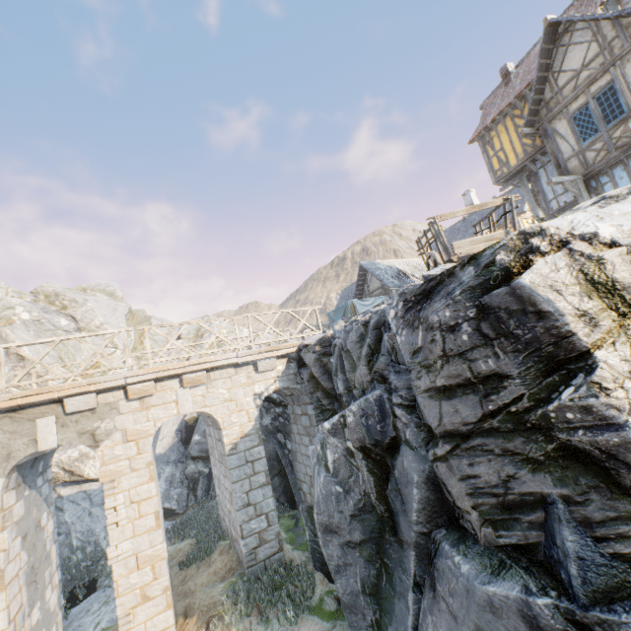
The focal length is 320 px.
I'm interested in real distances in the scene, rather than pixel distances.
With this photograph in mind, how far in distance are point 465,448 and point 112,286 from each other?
35859 millimetres

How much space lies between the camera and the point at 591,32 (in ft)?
37.2

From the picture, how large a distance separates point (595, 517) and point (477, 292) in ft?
10.2

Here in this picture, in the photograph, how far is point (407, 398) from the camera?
6.04 metres

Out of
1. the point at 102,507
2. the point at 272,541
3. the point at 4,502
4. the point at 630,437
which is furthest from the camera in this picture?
the point at 102,507

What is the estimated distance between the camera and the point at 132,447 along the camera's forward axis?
828cm

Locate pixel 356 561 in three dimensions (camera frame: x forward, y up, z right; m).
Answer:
(6.75, -5.26, 0.87)

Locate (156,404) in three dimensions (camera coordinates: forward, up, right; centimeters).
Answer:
(876, -248, -442)

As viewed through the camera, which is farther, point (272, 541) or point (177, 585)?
point (177, 585)

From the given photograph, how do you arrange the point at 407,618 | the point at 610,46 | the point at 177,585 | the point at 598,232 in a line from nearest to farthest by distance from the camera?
1. the point at 598,232
2. the point at 407,618
3. the point at 177,585
4. the point at 610,46

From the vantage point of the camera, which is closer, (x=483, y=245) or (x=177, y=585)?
(x=483, y=245)

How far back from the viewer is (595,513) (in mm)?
3830

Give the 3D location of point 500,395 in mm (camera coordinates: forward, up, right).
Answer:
(4473, -1139, 2621)

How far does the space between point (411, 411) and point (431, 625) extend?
10.7 feet

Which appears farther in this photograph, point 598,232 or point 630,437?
point 598,232

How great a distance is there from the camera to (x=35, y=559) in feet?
27.1

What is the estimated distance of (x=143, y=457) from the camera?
833 cm

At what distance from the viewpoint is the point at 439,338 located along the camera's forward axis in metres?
5.09

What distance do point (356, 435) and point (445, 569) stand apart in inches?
104

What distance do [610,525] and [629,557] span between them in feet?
1.18

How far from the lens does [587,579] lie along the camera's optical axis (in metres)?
3.75

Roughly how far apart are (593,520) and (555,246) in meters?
3.42

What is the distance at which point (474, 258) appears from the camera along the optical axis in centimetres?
490
